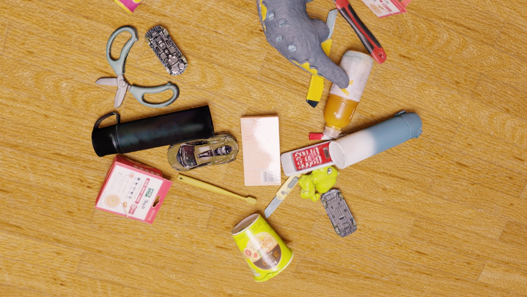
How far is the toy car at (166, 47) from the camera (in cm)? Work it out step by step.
Opposite edges: (151, 27), (182, 73)
Physical size across the line of sight ≈ 11.2 cm
Size in the image = √((182 - 151)² + (73 - 27)²) = 55 px
Focal length ≈ 380 px
Depth = focal length × physical size / size in the image = 380 × 11.2 / 55 = 77.4 cm
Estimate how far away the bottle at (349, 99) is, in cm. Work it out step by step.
Opposite edges: (360, 52), (329, 139)
Physical size across the line of sight ≈ 20.1 cm
Size in the image = √((360 - 329)² + (139 - 52)²) = 92 px
Depth = focal length × physical size / size in the image = 380 × 20.1 / 92 = 83.0 cm
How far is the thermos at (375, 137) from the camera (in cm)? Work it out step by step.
Opposite edges: (331, 157), (421, 120)
Physical size across the line of sight ≈ 21.8 cm
Size in the image = √((421 - 331)² + (157 - 120)²) = 97 px
Depth = focal length × physical size / size in the image = 380 × 21.8 / 97 = 85.4 cm
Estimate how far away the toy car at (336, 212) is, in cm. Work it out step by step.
Opposite edges: (327, 191), (349, 234)
Physical size across the line of sight ≈ 11.7 cm
Size in the image = √((349 - 327)² + (234 - 191)²) = 48 px
Depth = focal length × physical size / size in the image = 380 × 11.7 / 48 = 92.6 cm
